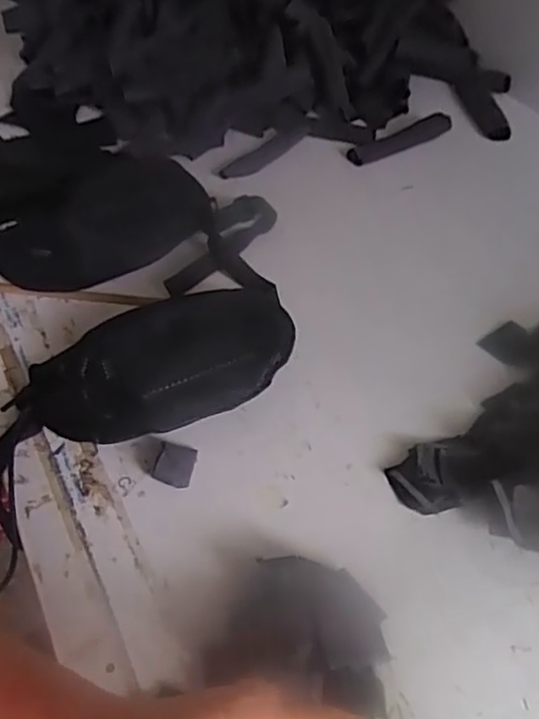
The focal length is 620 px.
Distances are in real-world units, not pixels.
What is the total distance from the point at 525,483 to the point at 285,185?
546mm

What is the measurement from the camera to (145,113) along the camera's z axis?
1.010m

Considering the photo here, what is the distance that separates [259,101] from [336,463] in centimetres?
64.5

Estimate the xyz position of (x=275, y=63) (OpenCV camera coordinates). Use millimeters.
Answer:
(3, -449, 1006)

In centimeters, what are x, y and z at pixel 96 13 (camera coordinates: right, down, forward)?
(-28.5, -55.6, 103.7)

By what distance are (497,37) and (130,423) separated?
35.01 inches

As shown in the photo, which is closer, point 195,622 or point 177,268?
point 195,622

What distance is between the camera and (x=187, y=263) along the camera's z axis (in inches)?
30.80

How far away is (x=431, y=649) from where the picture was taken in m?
0.474

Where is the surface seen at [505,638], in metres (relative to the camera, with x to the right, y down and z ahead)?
(0.180, 0.216, 0.484)

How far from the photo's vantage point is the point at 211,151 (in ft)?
3.094

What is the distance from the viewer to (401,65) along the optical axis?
3.342 ft

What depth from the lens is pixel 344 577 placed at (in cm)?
50.8

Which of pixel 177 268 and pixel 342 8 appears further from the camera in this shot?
pixel 342 8

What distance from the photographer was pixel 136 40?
1.086 metres

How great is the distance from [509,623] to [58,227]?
2.110 ft

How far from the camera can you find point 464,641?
0.479 meters

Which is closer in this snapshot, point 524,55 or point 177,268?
point 177,268

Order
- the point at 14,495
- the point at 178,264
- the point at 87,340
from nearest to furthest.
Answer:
the point at 14,495, the point at 87,340, the point at 178,264

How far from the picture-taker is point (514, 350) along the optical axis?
0.693 m

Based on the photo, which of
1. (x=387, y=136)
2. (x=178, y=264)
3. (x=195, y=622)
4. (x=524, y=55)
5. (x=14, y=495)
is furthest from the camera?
(x=524, y=55)

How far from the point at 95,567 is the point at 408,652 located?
263 mm

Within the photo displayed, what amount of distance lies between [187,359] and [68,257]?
0.307 m
